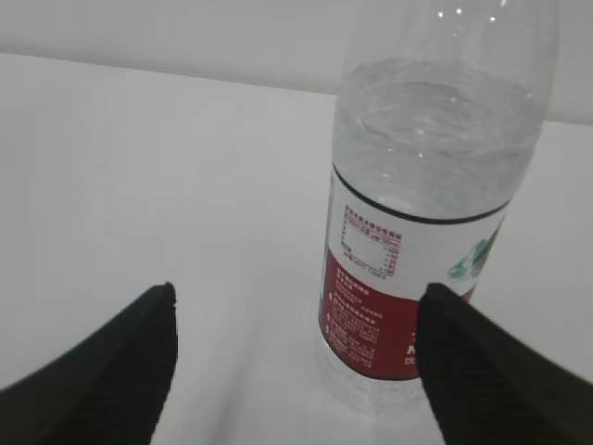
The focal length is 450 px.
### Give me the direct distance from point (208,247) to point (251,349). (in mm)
~81 mm

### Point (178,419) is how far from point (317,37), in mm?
~358 mm

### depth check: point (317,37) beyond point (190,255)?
Yes

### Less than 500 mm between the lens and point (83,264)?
Yes

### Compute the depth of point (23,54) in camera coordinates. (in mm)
~532 mm

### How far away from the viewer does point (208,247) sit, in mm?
~294 mm

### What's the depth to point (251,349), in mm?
~239 mm

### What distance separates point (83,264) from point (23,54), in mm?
~379 mm

